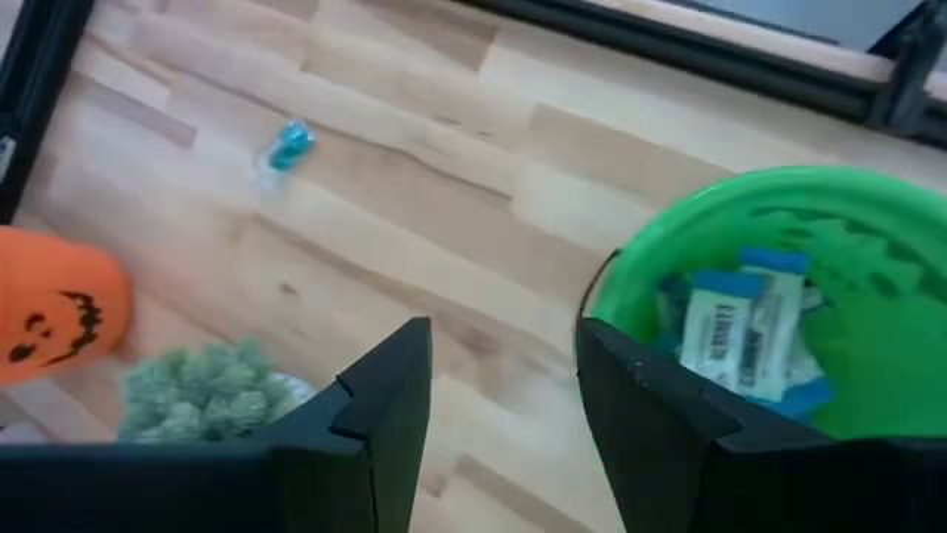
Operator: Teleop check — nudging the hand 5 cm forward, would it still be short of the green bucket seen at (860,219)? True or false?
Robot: true
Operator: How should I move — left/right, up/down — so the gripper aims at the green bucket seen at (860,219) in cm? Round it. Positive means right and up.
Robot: (+16, +0)
